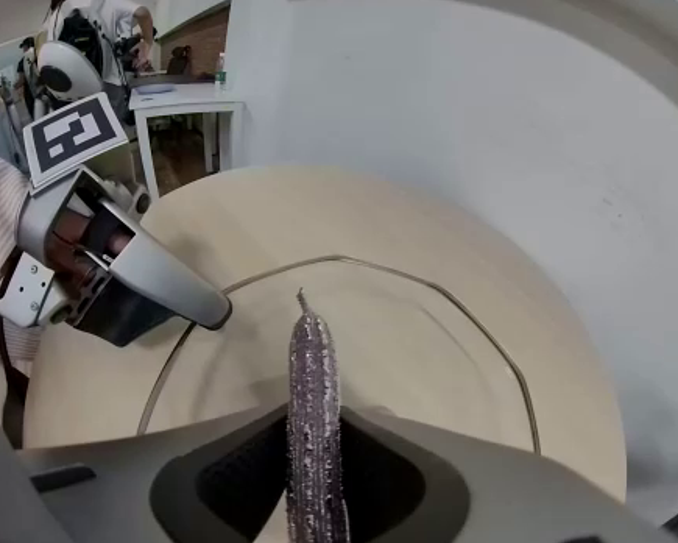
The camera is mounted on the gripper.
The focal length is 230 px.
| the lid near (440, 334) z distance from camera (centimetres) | 29.9 |
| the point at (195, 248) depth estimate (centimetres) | 28.3 |
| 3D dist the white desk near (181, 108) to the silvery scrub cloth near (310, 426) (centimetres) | 142.1 |
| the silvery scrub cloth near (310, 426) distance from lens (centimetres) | 7.9 |
